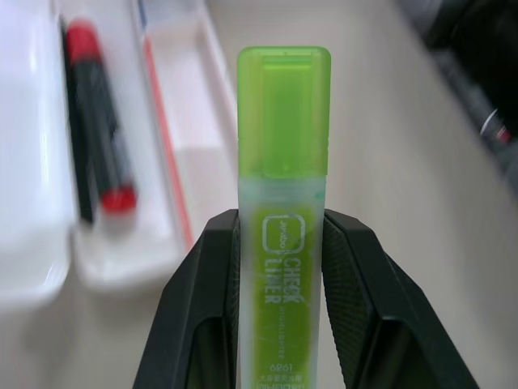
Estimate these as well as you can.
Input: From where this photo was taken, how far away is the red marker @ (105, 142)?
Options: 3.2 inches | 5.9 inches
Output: 5.9 inches
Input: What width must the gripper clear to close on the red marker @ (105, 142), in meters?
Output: 0.017 meters
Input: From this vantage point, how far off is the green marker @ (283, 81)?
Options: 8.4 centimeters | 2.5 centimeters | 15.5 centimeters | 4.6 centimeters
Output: 8.4 centimeters
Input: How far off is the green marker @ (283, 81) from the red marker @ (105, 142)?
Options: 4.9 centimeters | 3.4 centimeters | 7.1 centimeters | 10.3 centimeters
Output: 10.3 centimeters
